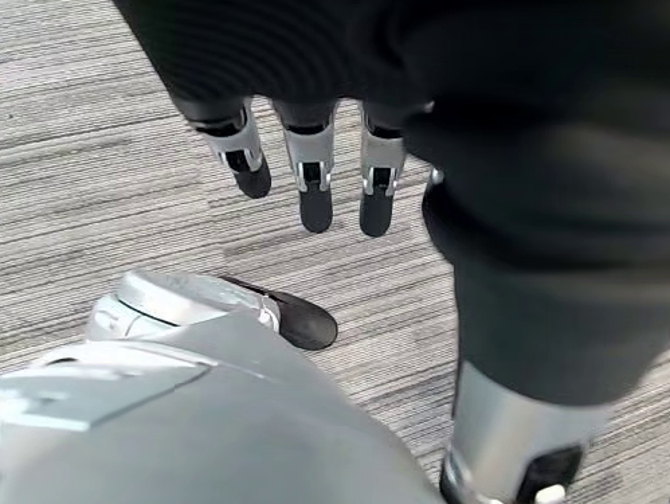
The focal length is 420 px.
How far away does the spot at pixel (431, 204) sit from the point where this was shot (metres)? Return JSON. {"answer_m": 0.070}
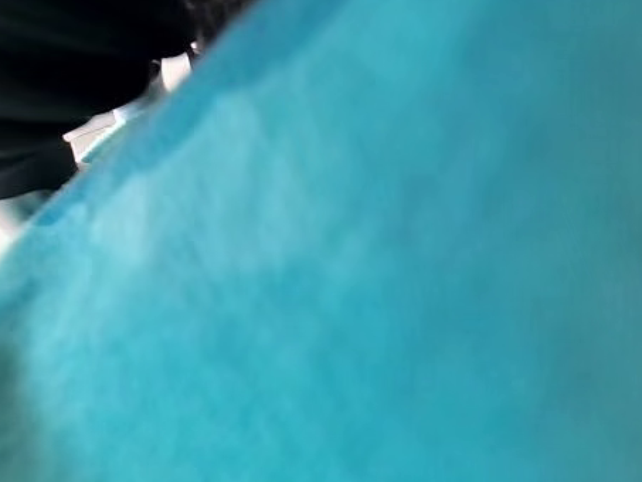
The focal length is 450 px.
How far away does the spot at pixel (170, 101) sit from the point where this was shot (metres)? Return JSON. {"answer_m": 0.064}
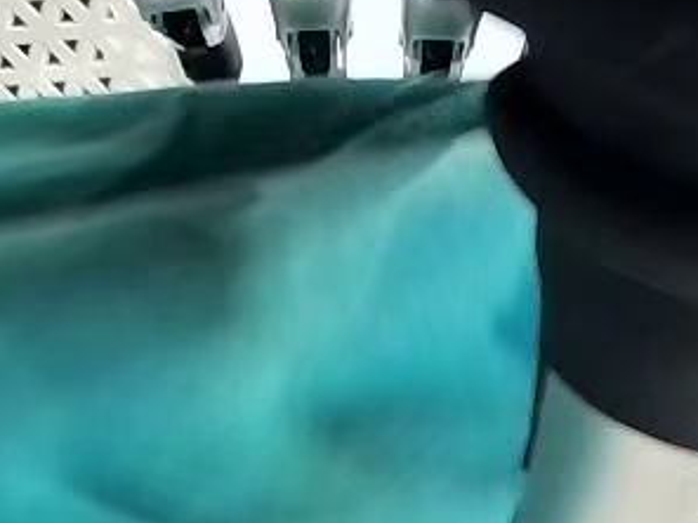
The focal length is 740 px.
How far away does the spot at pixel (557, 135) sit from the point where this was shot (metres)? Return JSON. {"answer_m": 0.074}
